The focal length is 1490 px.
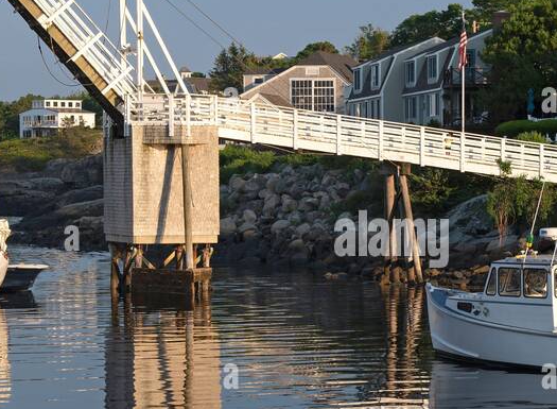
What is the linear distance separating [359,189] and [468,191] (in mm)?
9182

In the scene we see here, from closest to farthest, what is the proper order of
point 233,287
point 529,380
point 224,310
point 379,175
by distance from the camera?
point 529,380 → point 224,310 → point 233,287 → point 379,175

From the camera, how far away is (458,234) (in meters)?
62.9

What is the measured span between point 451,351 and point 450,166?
2128 cm

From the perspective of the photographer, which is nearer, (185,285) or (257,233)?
(185,285)

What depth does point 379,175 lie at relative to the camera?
7435 centimetres

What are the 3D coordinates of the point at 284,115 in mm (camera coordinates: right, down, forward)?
(238, -3148, 53209)

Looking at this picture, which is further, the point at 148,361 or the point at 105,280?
the point at 105,280

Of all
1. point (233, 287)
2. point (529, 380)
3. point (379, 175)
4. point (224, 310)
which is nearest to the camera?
point (529, 380)

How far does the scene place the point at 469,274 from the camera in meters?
55.5

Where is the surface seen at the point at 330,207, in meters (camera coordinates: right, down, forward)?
(2.63, 0.16, 75.57)

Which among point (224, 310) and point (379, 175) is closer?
point (224, 310)

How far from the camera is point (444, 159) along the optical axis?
5665 centimetres

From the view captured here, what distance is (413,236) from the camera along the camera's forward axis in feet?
191

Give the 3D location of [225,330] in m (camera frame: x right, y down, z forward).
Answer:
(-1.55, 3.68, 43.60)

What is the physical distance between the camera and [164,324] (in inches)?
1792

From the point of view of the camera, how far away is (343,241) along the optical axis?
68672 mm

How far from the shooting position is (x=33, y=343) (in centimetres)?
4100

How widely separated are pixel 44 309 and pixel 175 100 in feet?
27.3

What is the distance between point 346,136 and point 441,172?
45.9ft

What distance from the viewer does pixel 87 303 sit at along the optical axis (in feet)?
174

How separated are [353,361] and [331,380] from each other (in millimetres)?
3411

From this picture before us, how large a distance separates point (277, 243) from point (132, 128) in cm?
2471
